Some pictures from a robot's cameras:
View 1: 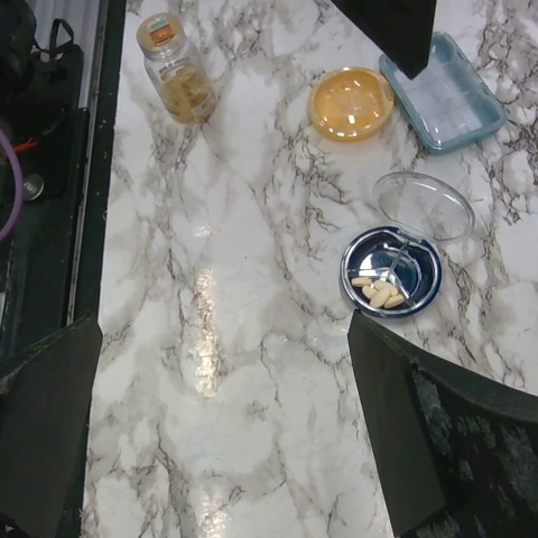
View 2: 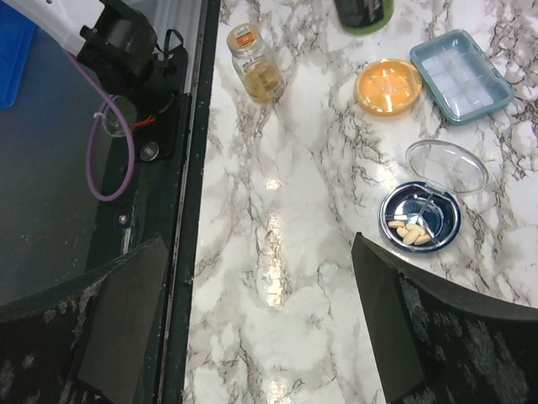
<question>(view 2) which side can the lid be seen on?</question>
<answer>right</answer>
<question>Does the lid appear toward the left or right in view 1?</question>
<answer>right</answer>
